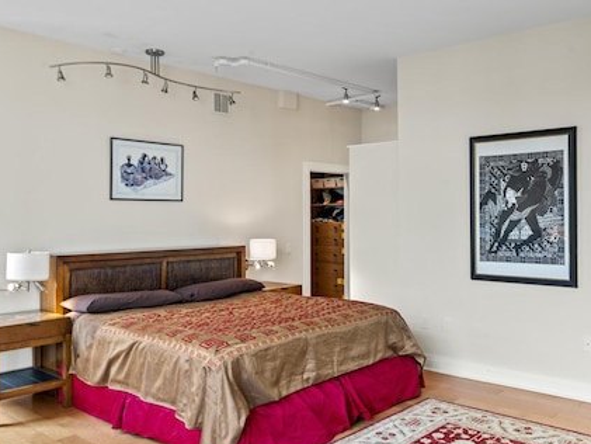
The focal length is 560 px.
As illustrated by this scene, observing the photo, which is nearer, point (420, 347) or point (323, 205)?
point (420, 347)

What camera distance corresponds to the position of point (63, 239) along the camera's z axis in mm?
4813

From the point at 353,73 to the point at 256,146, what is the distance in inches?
53.2

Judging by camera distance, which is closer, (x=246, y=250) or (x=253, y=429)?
(x=253, y=429)

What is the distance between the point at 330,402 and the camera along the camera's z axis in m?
3.50

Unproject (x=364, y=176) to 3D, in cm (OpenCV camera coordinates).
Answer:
(70, -46, 562)

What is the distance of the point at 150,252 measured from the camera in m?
5.09

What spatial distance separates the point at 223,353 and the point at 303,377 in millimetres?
579

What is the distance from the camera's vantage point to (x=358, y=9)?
390 centimetres

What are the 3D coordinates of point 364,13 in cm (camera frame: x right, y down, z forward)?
(49, -149, 398)

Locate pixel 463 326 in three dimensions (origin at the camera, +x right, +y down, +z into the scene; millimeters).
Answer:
(1436, 891, 4670)

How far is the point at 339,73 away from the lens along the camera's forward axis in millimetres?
5657

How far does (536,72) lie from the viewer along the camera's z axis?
13.8 feet

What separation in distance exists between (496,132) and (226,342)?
8.99 ft

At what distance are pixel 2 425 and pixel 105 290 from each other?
1.25 meters

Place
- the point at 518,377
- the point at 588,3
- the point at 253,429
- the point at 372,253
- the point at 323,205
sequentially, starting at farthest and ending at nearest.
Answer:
the point at 323,205 > the point at 372,253 > the point at 518,377 > the point at 588,3 > the point at 253,429

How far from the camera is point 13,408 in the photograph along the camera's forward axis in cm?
423

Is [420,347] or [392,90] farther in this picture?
[392,90]

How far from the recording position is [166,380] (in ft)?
11.0

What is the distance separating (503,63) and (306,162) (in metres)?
2.89

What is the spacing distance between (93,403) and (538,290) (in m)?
3.35

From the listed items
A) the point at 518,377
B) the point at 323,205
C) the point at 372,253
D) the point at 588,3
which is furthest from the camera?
the point at 323,205

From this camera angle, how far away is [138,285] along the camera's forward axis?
5002 millimetres
